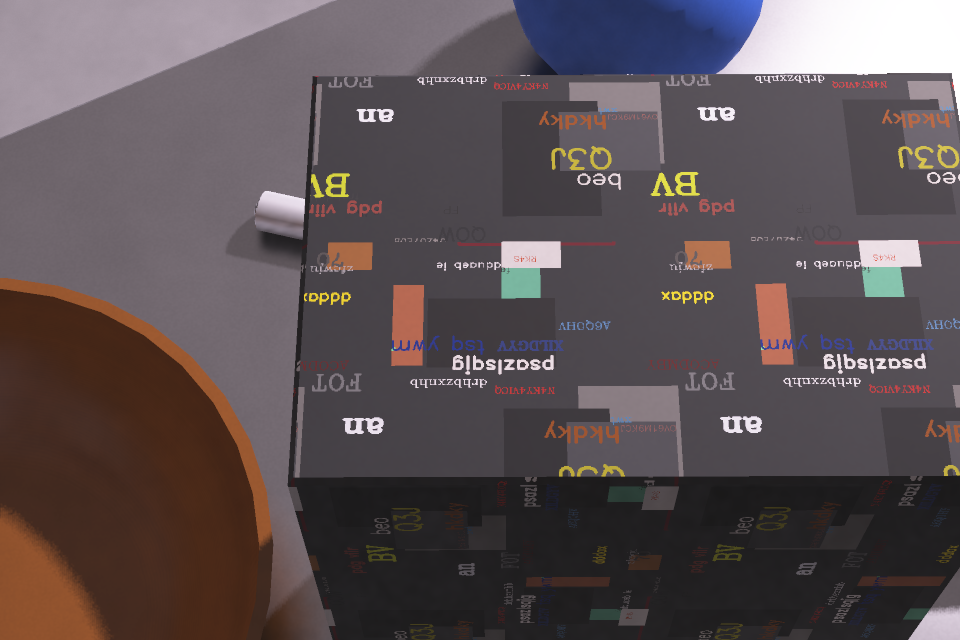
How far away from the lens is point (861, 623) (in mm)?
266

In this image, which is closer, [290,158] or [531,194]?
[531,194]

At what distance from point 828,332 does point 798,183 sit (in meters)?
0.024

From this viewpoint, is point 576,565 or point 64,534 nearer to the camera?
point 576,565

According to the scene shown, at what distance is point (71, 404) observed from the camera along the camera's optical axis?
39.4cm

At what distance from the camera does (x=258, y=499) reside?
14.04 inches

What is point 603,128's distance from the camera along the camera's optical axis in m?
0.241

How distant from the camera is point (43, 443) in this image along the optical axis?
39.7cm

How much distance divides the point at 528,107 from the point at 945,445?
0.077 metres

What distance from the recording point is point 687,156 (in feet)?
0.784

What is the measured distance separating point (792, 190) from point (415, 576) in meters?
0.079

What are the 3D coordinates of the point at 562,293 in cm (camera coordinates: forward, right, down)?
(22.8, 1.1, -0.4)

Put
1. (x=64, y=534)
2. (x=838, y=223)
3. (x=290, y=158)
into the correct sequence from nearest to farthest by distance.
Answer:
(x=838, y=223) → (x=64, y=534) → (x=290, y=158)

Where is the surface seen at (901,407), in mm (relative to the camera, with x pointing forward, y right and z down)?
(220, 56, 12)

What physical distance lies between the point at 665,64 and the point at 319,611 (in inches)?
6.22

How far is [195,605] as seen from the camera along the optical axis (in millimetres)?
372

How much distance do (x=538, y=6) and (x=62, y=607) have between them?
7.30 inches

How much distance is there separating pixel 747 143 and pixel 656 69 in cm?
17.7

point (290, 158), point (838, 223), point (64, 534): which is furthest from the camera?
point (290, 158)

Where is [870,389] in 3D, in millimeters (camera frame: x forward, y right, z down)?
(221, 52, 9)

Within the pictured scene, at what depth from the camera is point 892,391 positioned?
0.221 m

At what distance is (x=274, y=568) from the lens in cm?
39.0

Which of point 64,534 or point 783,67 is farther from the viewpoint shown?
point 783,67
